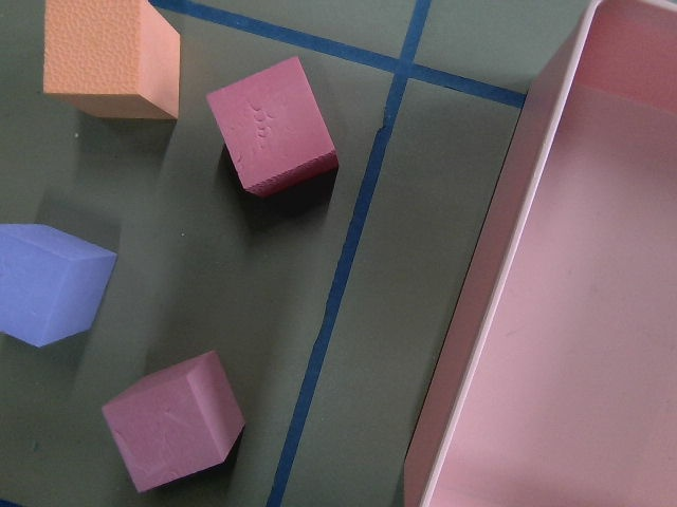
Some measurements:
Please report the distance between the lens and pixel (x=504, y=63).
13.4 inches
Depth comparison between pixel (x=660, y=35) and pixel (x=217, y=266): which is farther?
pixel (x=217, y=266)
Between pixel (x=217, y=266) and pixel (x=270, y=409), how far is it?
4.4 inches
